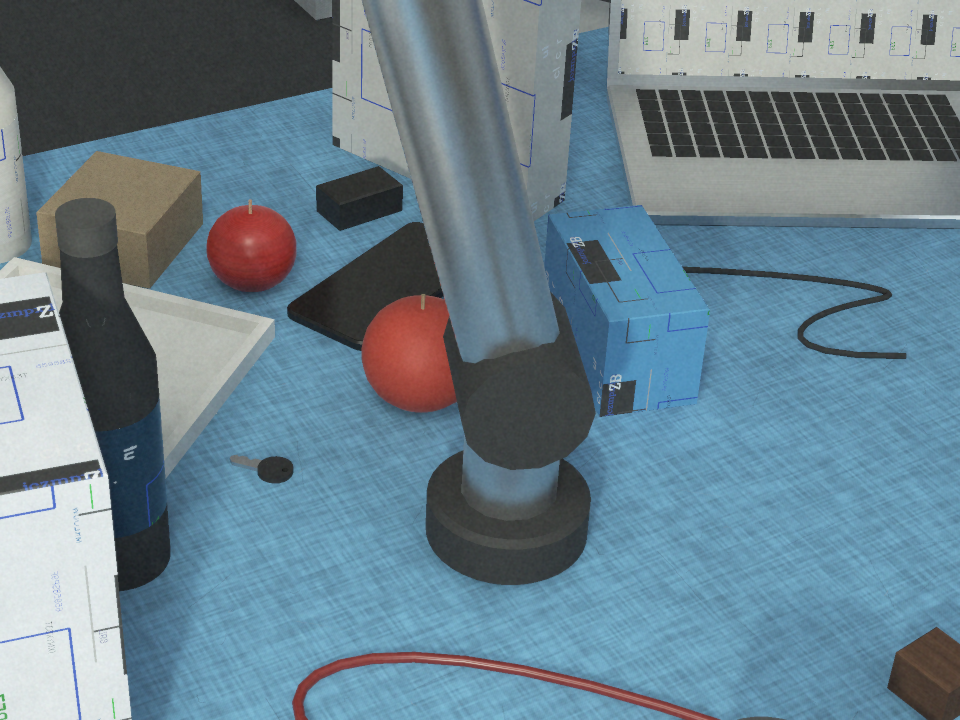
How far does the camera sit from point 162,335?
1229mm

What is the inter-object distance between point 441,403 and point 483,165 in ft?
0.91

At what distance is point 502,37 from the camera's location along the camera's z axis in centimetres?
129.2

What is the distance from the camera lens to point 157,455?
100.1 cm

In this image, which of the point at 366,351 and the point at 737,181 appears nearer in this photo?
the point at 366,351

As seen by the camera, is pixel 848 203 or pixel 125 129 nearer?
pixel 848 203

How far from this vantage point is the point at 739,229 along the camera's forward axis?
4.520ft

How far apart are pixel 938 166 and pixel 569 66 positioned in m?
0.33

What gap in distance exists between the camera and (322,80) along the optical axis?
2880 mm

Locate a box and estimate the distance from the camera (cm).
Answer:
(142,209), 127.6 cm

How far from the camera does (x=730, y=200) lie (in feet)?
4.55

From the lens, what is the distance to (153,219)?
1.27 m

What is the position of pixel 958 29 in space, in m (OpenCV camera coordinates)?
(0.402, -0.277, 1.536)

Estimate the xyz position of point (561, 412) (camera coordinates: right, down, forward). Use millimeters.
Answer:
(44, 28, 986)

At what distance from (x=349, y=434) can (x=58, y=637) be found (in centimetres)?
35.9

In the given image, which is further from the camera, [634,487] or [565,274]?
[565,274]

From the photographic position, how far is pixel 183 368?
47.23 inches

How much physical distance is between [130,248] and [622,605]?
447 millimetres
